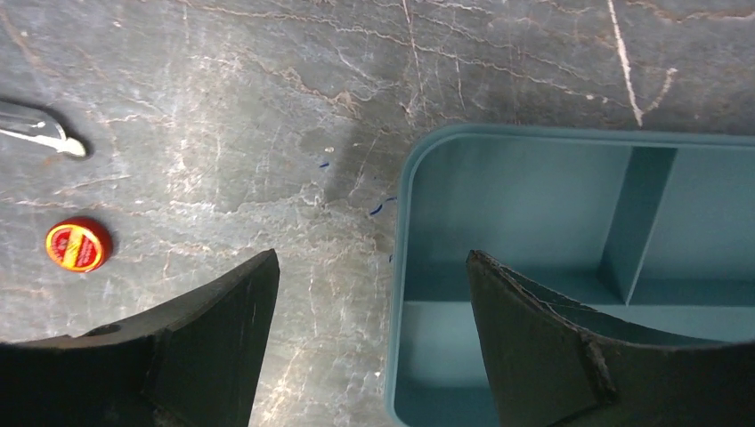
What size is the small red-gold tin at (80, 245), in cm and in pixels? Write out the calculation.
Physical size ≈ 2.5 cm
Opposite edges: (58, 223), (100, 265)
Size in pixels = √((100 − 58)² + (265 − 223)²) = 59 px
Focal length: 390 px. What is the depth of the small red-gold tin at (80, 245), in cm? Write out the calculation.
Depth = focal length × physical size / size in pixels = 390 × 2.5 / 59 = 16.5 cm
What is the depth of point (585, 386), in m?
0.07
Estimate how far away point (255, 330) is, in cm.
11.9
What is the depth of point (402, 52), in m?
0.15
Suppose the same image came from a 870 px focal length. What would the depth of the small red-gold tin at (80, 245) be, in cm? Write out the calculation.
Depth = focal length × physical size / size in pixels = 870 × 2.5 / 59 = 36.9 cm
